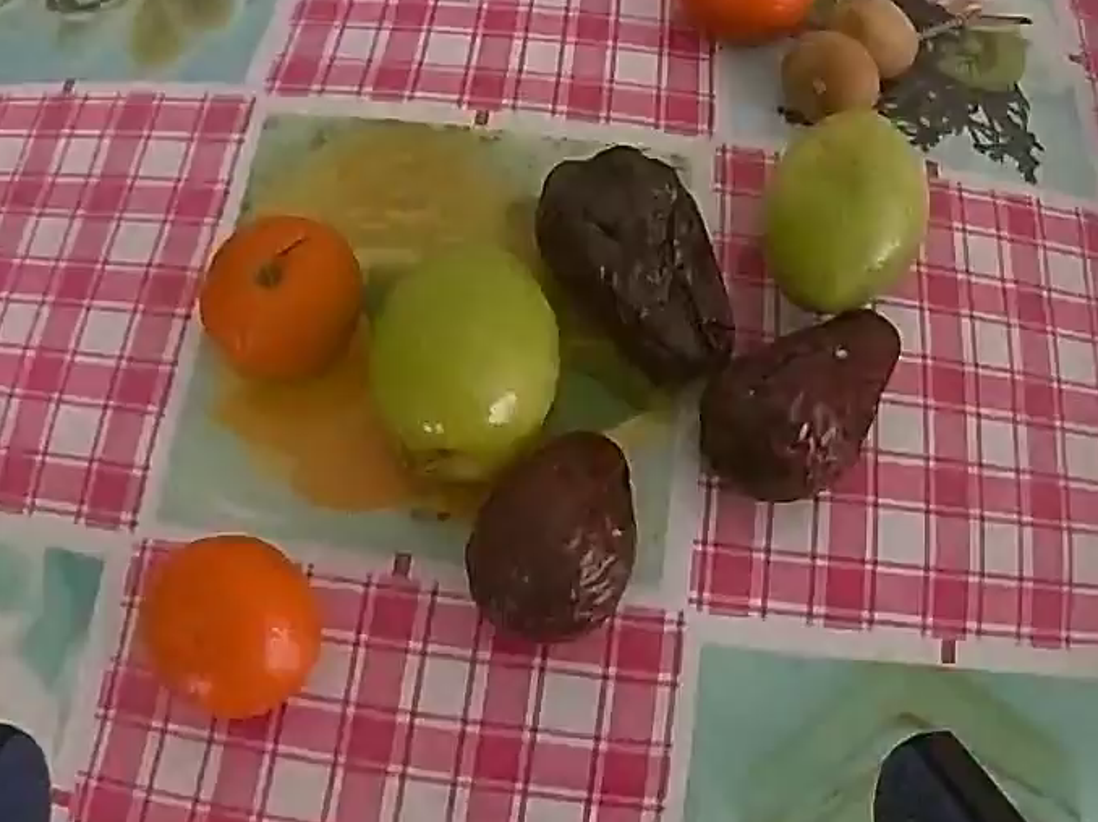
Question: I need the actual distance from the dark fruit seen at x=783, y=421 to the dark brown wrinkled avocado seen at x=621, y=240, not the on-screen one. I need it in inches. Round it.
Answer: They're about 2 inches apart.

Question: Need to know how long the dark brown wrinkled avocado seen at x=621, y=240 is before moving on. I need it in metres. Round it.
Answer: I make the dark brown wrinkled avocado seen at x=621, y=240 about 0.05 metres.

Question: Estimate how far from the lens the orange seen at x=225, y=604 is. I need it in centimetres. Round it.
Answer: The orange seen at x=225, y=604 sits about 18 centimetres away.

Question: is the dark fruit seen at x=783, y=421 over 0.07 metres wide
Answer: no

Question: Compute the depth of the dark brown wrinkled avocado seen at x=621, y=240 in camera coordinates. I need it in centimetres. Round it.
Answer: Estimated at 20 centimetres.

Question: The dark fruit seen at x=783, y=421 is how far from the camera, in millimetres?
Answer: I'd say 191 millimetres.

